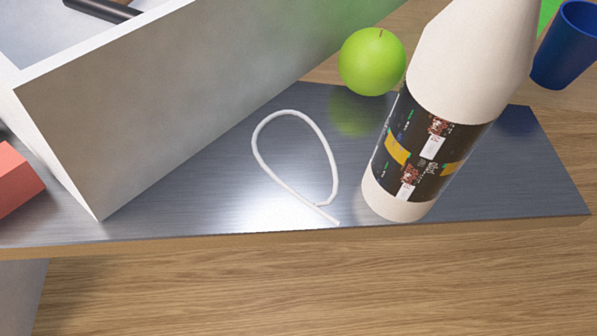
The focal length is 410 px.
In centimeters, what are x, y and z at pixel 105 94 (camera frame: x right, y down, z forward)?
(-13.9, -5.3, 29.4)

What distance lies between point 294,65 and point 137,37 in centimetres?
22.7

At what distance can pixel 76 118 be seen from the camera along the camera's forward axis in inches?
11.28

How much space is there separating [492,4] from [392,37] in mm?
232

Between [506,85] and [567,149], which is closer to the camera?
[506,85]

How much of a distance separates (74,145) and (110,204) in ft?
0.29

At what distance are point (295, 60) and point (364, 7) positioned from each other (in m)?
0.14

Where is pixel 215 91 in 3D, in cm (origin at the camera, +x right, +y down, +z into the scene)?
(-8.0, -7.4, 39.3)

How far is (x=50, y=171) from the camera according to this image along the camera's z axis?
1.313ft

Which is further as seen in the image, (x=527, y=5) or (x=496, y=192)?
(x=496, y=192)

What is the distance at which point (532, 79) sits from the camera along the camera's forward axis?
1.831 feet

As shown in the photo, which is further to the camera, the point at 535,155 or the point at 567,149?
the point at 567,149

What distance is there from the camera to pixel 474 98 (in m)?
0.27

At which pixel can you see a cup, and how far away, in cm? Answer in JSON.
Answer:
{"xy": [567, 46], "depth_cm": 49.4}

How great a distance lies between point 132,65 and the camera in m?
0.30

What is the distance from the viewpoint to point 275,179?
41.9cm

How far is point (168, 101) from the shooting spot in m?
0.35

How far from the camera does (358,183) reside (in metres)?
0.43
